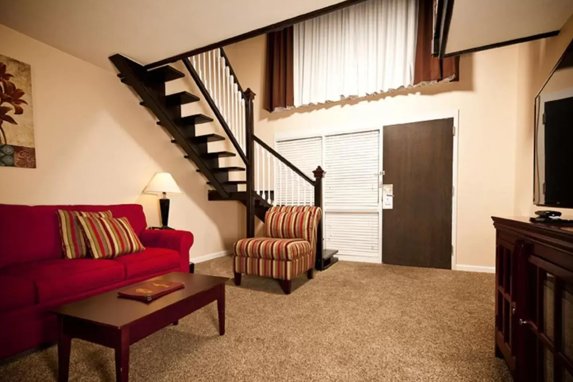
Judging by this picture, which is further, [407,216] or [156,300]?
[407,216]

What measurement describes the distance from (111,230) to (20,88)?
1499mm

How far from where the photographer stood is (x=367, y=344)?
186 cm

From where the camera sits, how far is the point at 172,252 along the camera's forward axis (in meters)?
2.66

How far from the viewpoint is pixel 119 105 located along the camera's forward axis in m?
3.29

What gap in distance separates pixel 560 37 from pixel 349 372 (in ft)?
10.3

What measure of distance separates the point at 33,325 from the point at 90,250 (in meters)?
0.73

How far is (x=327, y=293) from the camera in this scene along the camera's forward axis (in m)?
2.85

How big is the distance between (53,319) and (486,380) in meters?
2.49

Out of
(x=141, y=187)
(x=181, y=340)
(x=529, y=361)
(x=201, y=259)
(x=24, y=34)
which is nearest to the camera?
(x=529, y=361)

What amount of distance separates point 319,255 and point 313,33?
3387mm

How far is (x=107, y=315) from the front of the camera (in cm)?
127

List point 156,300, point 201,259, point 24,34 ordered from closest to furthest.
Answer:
point 156,300, point 24,34, point 201,259

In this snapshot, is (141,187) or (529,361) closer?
(529,361)

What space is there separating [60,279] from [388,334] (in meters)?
2.21

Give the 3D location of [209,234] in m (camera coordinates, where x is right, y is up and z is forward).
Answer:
(-1.24, -0.69, 4.49)

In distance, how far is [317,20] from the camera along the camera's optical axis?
4.58 m

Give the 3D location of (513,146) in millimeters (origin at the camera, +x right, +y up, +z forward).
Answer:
(2673, 519, 3660)

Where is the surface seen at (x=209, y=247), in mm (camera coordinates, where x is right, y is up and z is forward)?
(-1235, -907, 4494)

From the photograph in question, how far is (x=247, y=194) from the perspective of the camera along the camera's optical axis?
3.92 m

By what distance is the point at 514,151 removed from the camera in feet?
12.0

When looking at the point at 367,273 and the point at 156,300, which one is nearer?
the point at 156,300

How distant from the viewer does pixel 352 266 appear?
401 centimetres
